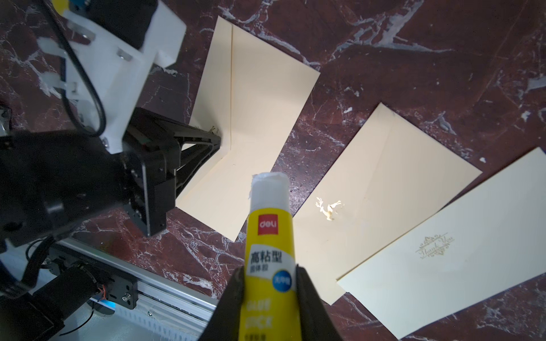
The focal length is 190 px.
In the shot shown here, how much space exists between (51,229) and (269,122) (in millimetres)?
175

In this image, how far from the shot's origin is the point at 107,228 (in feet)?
1.053

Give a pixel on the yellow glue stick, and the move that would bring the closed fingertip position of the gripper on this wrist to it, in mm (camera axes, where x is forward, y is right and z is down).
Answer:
(270, 236), offset (-6, 0, -21)

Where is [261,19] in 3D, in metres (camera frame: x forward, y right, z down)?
(0.179, -0.006, -0.129)

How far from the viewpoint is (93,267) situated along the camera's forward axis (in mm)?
342

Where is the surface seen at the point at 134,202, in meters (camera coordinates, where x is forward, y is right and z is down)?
(0.139, -0.097, 0.024)

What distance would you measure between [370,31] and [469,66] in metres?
0.083

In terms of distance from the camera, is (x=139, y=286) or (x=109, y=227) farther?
(x=139, y=286)

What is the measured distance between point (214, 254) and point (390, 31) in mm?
314

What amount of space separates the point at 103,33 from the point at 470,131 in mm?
274

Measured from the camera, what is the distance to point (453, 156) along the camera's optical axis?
17.6cm

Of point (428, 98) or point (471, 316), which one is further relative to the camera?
point (471, 316)

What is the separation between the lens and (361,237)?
0.219 m

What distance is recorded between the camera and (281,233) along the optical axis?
9.1cm

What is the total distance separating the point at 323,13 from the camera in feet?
0.547

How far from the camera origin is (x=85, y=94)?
108mm

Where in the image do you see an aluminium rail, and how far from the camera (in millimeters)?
(165, 292), 335 millimeters

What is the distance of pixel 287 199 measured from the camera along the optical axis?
0.106 metres
